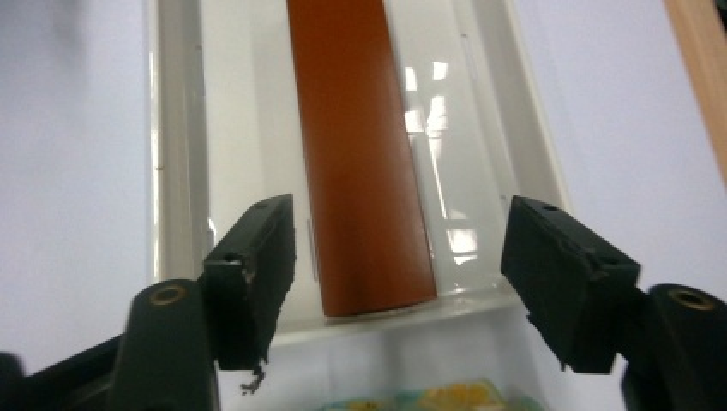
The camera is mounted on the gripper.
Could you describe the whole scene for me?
A shiny white tray sits on a pale surface, with a long, smooth brown object lying inside it. Two black gripper jaws reach in from the left and right, and part of a green and yellow item shows at the bottom edge. A strip of wood-coloured material is visible at the upper right.
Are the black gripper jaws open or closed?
Open
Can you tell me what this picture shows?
A black two-jawed gripper is held over a glossy white tray with a long brown object lying in it.
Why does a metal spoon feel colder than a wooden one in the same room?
Metal conducts heat away from your hand much faster than wood does.
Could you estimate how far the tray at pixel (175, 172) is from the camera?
0.189 m
